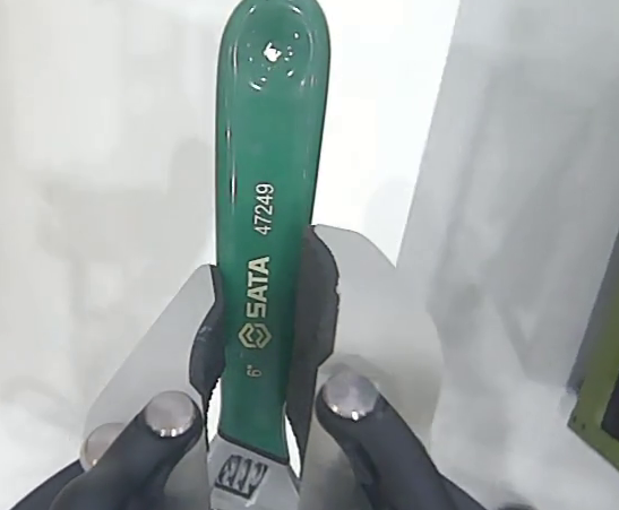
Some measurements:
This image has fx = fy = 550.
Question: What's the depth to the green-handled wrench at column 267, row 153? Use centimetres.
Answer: 11.5 cm

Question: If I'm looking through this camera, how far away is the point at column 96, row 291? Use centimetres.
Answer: 27.7 cm

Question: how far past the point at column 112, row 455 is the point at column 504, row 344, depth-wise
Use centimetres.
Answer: 80.9 cm

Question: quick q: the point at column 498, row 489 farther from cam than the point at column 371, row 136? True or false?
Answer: True

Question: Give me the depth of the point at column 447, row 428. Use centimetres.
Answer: 90.0 cm

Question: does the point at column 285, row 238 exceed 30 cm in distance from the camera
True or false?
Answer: False

